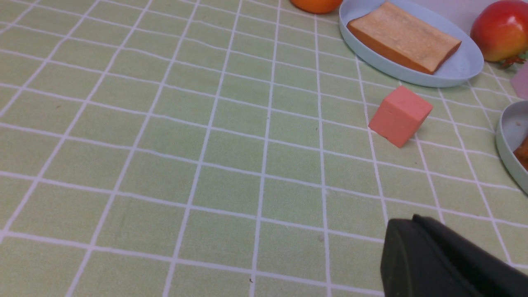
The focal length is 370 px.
**Question:** Checking: how far is the red-yellow apple-like fruit from my camera right now? I need it in inches.
**Answer:** Measured from the camera, the red-yellow apple-like fruit is 17.9 inches away.

**Question:** 2 inches wide hole, the salmon-pink cube pass or not
Yes or no?
**Answer:** Yes.

**Question:** Estimate the distance between the camera and the salmon-pink cube. I need it in inches.
**Answer:** Looking through the camera, the salmon-pink cube is about 12.6 inches away.

